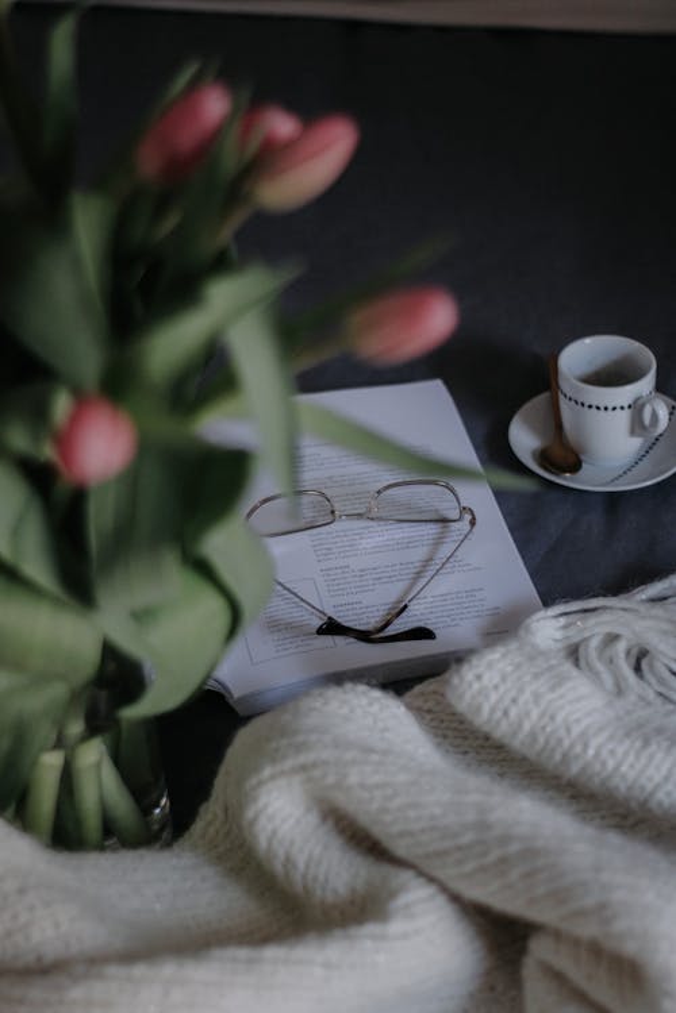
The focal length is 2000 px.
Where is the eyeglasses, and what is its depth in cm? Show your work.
Pixel: (379, 508)
Edge pixels: (252, 527), (465, 540)
Size in pixels = √((465 − 252)² + (540 − 527)²) = 213 px
Real size ≈ 13.1 cm
Distance = focal length × real size ÷ size in pixels = 2000 × 13.1 ÷ 213 = 123.0 cm
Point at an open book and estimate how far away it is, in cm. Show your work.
Pixel: (379, 563)
Edge pixels: (254, 712), (465, 431)
Size in pixels = √((465 − 254)² + (712 − 431)²) = 351 px
Real size ≈ 20.7 cm
Distance = focal length × real size ÷ size in pixels = 2000 × 20.7 ÷ 351 = 117.9 cm
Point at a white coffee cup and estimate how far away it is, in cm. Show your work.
Pixel: (609, 397)
Edge pixels: (600, 334), (618, 463)
Size in pixels = √((618 − 600)² + (463 − 334)²) = 130 px
Real size ≈ 8.1 cm
Distance = focal length × real size ÷ size in pixels = 2000 × 8.1 ÷ 130 = 124.6 cm
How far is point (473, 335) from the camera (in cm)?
137.8
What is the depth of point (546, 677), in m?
1.006
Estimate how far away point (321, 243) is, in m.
1.494
